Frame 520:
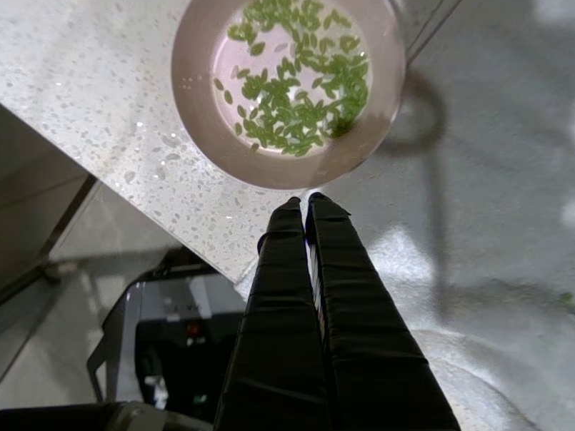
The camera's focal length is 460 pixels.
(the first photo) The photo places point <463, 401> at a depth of 32 cm.
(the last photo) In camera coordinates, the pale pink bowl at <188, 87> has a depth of 28 cm.
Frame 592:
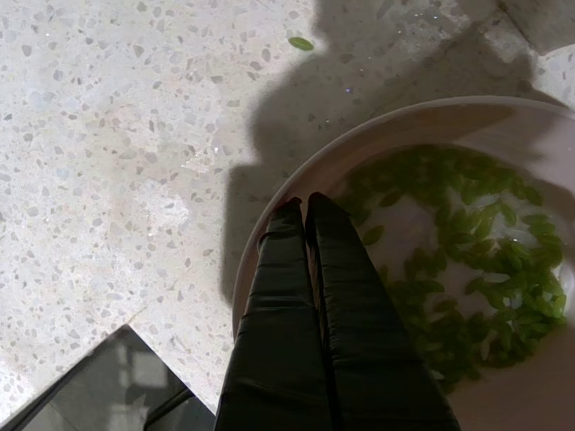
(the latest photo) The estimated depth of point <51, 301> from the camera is 18 cm.
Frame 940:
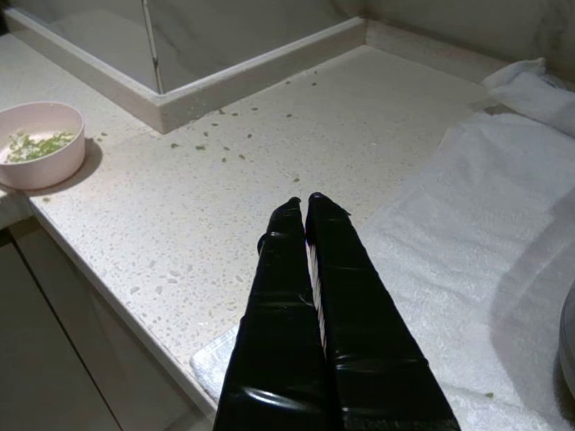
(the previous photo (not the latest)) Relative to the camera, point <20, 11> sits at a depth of 16 cm.
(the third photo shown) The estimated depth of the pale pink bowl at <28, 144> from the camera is 53 cm.
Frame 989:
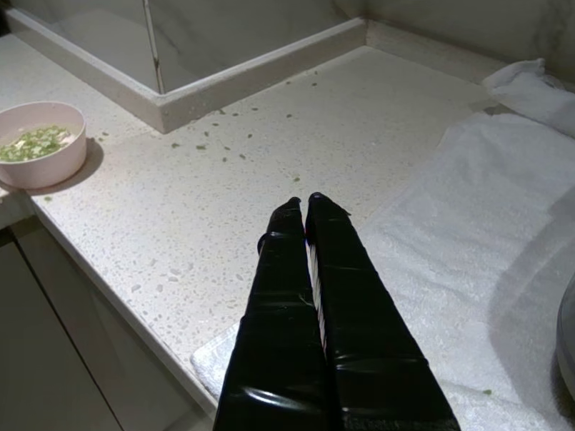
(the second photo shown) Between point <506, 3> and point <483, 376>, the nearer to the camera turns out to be point <506, 3>.
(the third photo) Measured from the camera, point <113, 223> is 46 cm away.
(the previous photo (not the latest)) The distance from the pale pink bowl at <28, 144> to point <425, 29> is 58 cm.
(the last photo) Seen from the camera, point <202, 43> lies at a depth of 58 cm.
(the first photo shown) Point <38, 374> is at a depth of 138 cm.
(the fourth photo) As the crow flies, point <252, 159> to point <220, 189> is 6 cm.
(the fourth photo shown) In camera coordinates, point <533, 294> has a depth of 39 cm.
